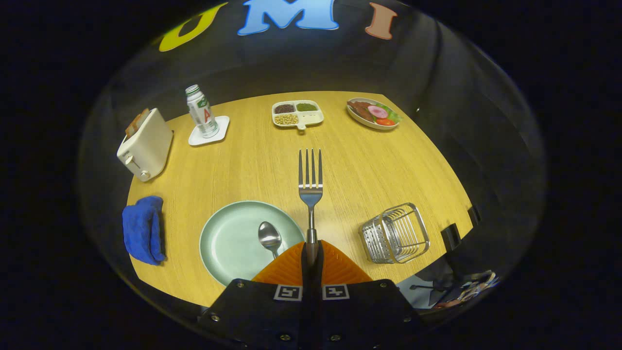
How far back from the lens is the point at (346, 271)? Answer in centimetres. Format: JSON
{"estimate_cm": 8.5}
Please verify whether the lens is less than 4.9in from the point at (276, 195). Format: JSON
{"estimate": false}
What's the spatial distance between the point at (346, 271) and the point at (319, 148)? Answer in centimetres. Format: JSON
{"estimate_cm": 34.1}
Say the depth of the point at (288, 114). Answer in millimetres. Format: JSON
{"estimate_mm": 436}
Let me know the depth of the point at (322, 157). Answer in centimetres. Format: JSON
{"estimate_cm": 36.9}
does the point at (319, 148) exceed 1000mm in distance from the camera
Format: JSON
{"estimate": false}
